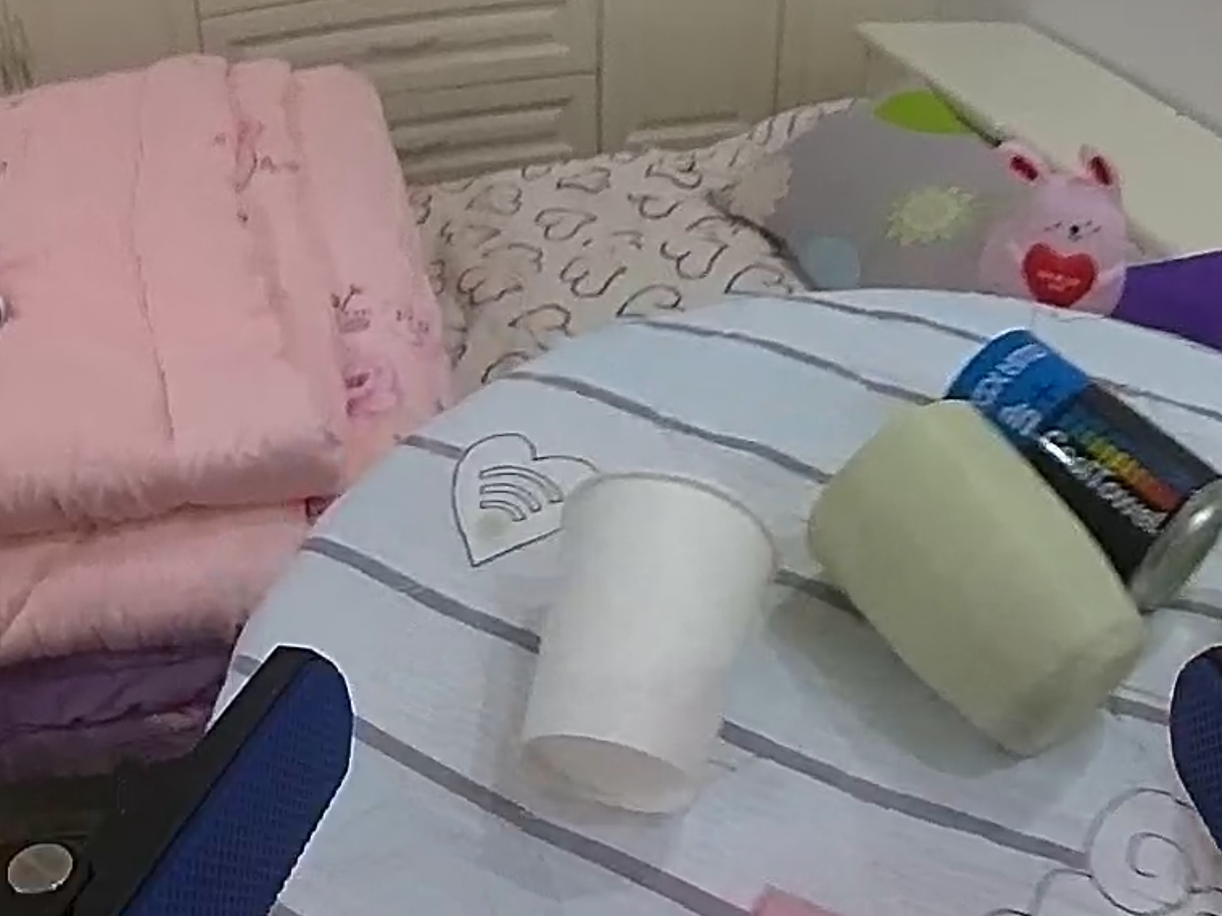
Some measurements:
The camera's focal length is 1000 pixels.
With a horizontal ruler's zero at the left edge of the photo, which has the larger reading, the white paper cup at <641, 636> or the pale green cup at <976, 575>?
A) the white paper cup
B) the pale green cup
B

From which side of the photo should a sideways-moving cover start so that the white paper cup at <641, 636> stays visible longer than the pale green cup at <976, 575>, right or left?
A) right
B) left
A

